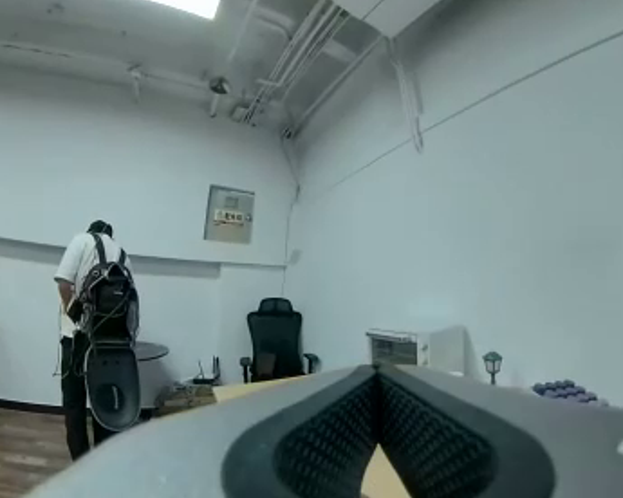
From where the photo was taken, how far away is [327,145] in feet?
8.575

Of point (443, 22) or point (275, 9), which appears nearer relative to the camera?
point (443, 22)

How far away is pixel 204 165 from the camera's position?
108.92 inches

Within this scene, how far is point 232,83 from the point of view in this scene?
2.501 m

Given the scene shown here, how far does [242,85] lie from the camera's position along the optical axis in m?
2.531

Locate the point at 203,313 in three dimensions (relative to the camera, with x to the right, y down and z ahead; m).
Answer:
(-1.064, 0.621, 2.634)

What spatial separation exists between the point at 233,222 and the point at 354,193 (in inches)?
53.36

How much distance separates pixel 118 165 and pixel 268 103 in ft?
5.290

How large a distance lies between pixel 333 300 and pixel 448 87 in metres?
1.790

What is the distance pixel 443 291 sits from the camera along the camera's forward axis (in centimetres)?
129.8

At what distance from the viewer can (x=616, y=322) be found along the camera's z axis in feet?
1.891

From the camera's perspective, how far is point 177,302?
255.1 centimetres

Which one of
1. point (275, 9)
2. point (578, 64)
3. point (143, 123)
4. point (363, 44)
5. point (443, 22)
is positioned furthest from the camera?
point (143, 123)

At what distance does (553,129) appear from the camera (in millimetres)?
816

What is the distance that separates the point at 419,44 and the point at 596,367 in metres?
2.218

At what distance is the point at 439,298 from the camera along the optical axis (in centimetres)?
131.4

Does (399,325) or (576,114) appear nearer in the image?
(576,114)

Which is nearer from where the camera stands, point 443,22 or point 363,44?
point 443,22

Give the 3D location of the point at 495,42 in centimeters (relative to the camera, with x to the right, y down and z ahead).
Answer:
(96.6, -116.3, 105.1)

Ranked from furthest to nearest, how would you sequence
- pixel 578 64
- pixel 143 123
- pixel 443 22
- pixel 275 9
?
1. pixel 143 123
2. pixel 275 9
3. pixel 443 22
4. pixel 578 64

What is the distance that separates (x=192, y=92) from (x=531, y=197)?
3162mm

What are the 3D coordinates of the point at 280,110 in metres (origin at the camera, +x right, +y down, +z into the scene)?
(-0.380, -1.518, 2.850)

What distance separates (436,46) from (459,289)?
1624mm
